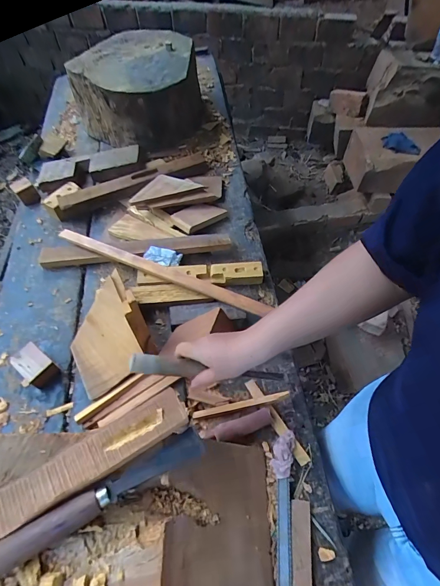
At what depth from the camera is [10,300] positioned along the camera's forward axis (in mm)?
778

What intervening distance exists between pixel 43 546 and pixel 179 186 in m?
0.758

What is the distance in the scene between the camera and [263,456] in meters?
0.570

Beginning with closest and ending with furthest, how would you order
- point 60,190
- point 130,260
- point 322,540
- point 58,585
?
point 58,585 < point 322,540 < point 130,260 < point 60,190

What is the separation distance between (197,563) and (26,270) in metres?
0.726

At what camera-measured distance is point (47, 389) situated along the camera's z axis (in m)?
0.649

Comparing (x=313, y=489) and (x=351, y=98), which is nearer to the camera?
(x=313, y=489)

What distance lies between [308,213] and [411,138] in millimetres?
488

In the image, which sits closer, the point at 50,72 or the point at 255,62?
the point at 255,62

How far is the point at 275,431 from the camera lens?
1.934 feet

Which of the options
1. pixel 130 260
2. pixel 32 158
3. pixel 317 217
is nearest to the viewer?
pixel 130 260

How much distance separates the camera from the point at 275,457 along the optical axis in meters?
0.561

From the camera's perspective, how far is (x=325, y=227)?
1529 mm

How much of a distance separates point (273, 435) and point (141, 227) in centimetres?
59.2

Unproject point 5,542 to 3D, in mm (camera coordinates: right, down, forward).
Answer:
(-238, 277, 368)

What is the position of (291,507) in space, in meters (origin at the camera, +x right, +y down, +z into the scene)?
(0.113, 0.340, 0.526)

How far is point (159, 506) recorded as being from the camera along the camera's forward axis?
43.7 centimetres

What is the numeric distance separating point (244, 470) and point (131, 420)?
21.3cm

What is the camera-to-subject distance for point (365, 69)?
1.529 meters

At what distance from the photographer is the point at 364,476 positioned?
49.1 centimetres

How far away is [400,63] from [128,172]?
49.02 inches

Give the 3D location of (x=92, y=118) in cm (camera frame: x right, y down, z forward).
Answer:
(-39.9, -54.9, 104.2)

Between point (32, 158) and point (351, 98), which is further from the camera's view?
point (351, 98)
